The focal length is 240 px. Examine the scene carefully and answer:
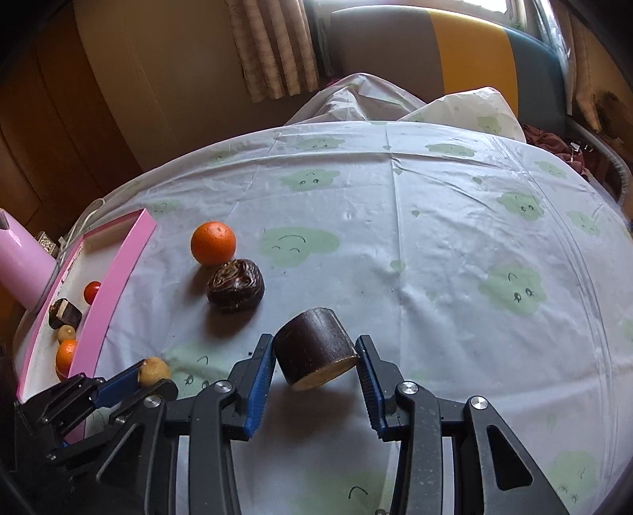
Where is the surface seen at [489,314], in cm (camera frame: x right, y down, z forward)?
(11.3, 2.5, 12.6)

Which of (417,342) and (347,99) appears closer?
(417,342)

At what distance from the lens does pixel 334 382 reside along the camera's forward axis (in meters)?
0.123

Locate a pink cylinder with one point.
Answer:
(21, 273)

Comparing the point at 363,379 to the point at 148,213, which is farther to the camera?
the point at 148,213

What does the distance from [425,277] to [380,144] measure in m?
0.209

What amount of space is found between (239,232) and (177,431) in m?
0.185

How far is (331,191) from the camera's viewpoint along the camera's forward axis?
9.01 inches

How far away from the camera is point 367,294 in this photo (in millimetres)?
154

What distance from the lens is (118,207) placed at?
357mm

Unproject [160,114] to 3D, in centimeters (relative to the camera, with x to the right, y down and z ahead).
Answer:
(-92.5, -96.7, 99.2)

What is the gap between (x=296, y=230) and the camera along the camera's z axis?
0.669ft

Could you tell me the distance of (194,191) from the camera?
0.294m

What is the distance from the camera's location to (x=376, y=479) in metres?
0.085

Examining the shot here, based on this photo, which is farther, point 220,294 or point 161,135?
point 161,135

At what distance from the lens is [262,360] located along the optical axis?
0.097 m

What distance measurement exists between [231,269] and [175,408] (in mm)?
107

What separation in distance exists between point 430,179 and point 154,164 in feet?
5.816
